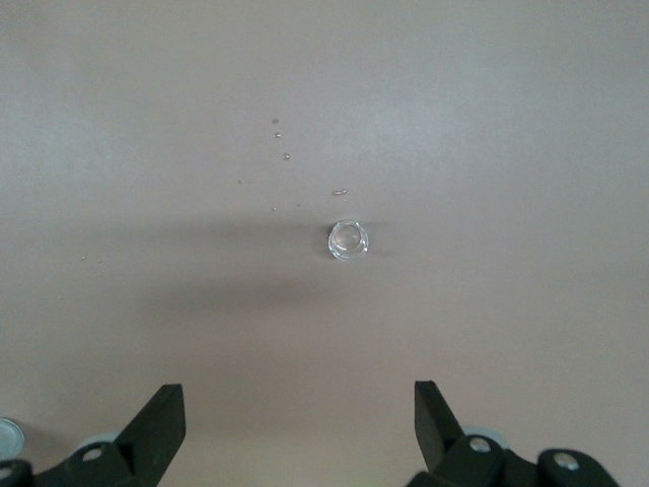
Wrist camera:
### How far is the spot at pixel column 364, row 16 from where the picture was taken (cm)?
50.3 centimeters.

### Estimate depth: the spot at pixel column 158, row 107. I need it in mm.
531 millimeters.

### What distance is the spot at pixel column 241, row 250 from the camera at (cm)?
56.7 centimeters.

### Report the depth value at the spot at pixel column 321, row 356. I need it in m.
0.595 meters.

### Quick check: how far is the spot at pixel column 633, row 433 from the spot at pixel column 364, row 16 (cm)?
73.7 centimeters.

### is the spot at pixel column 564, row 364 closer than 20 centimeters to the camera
No.

